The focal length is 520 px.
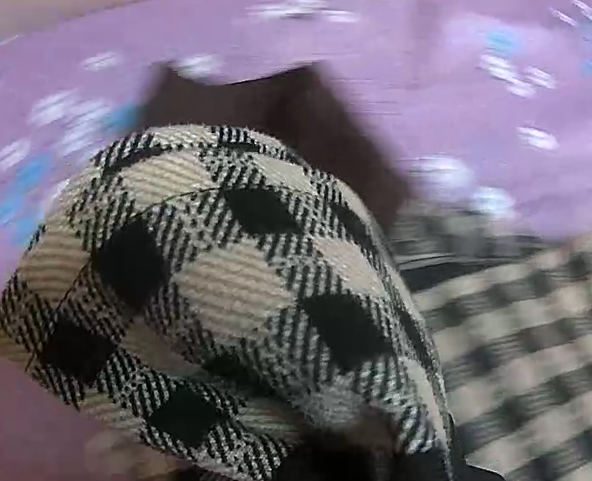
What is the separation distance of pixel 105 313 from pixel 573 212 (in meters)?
0.31

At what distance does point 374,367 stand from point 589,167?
0.32 meters

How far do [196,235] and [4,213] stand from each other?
0.819ft

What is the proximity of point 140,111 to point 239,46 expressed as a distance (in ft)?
0.28

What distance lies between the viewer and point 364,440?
0.07 metres

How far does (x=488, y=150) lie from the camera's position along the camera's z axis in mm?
311

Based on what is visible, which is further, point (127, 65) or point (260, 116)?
point (127, 65)

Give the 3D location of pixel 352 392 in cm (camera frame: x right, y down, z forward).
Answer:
(0.7, 2.0, 6.6)

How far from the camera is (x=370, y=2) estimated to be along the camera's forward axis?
0.38 metres

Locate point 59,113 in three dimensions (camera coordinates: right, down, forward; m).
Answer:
(-0.154, -0.084, 0.302)

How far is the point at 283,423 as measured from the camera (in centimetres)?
7.5

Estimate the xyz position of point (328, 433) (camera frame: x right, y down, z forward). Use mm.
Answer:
(4, 29, 73)

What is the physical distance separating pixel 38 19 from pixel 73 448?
341 millimetres

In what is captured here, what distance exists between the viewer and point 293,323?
2.61 inches

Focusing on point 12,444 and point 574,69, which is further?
point 574,69

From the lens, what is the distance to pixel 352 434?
0.235 ft

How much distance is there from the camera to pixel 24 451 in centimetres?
20.0

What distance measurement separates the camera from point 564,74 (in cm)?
36.3

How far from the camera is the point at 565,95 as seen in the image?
350mm

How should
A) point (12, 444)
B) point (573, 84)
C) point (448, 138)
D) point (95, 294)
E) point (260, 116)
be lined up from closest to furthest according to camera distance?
1. point (95, 294)
2. point (12, 444)
3. point (260, 116)
4. point (448, 138)
5. point (573, 84)

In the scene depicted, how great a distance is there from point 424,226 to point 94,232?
0.663ft

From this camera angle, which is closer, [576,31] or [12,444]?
[12,444]

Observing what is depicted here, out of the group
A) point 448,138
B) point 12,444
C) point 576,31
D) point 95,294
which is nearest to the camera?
point 95,294
